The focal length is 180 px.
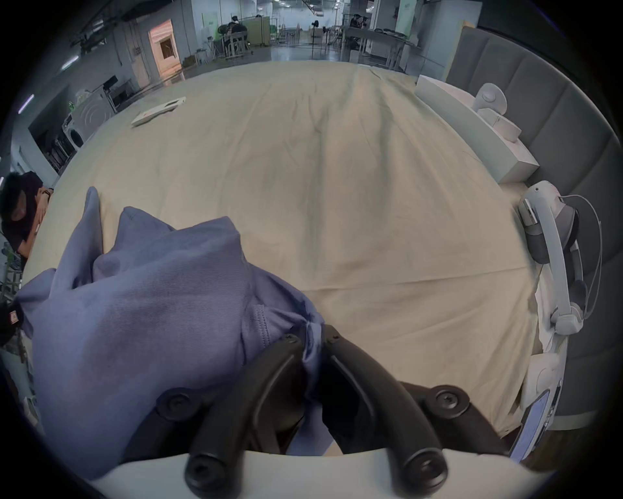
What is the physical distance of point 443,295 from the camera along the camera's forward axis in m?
0.12

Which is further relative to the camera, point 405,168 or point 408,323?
point 405,168

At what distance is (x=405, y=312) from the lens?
0.11m

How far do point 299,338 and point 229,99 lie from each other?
375 millimetres

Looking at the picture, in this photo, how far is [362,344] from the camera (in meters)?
0.10

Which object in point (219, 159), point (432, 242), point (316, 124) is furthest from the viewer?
point (316, 124)

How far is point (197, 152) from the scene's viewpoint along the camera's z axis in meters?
0.17

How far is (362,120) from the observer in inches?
8.00

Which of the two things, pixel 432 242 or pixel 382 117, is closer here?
pixel 432 242

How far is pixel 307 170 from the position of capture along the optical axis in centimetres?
15.9

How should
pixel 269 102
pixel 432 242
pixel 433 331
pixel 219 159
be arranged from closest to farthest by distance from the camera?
pixel 433 331, pixel 432 242, pixel 219 159, pixel 269 102

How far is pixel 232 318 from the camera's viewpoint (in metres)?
0.10

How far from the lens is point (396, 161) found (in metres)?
0.17

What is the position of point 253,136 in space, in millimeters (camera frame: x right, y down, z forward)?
(-67, -130, 182)

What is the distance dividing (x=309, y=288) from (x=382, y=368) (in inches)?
2.63

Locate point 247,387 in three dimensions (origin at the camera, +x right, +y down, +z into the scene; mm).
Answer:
(-23, 50, 52)

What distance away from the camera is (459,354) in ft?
0.32

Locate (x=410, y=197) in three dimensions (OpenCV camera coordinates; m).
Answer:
(0.092, -0.048, 0.151)

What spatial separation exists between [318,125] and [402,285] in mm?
198

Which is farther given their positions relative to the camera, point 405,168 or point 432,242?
point 405,168

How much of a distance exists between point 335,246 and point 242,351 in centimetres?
9.5

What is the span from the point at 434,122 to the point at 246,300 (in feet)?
1.26

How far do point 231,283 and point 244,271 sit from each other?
0.01m
